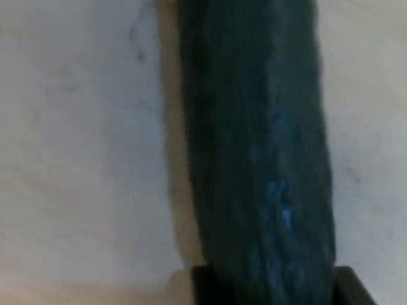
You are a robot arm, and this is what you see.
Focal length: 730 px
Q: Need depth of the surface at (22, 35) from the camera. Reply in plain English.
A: The camera is 207 millimetres from the surface at (22, 35).
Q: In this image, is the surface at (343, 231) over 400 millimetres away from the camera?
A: no
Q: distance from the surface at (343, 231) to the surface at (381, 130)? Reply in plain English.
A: Looks like 30 millimetres.
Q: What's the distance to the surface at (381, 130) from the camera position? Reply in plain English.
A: I'd estimate 209 millimetres.
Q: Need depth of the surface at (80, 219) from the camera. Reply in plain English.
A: 208 millimetres from the camera.
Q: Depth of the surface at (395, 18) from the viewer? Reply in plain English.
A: Approximately 208 millimetres.
